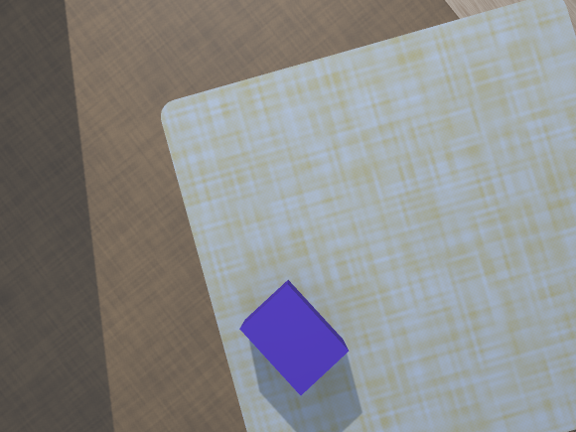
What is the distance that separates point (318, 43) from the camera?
0.275 m

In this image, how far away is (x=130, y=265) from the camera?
10.64 inches

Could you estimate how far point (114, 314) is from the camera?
0.883ft

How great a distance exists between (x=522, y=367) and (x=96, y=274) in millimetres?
261

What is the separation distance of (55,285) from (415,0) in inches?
11.00

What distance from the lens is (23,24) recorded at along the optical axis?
0.912 ft

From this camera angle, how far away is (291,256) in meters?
0.269

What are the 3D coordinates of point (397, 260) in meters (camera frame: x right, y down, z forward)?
(0.066, 0.027, 0.268)

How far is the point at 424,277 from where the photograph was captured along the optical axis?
0.267 metres

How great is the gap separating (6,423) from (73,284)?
0.092 metres

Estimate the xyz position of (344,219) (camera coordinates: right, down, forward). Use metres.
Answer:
(0.034, 0.002, 0.269)

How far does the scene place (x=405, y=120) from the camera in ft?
0.891

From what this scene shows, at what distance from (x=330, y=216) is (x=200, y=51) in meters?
0.129

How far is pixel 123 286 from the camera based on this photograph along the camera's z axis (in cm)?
27.0
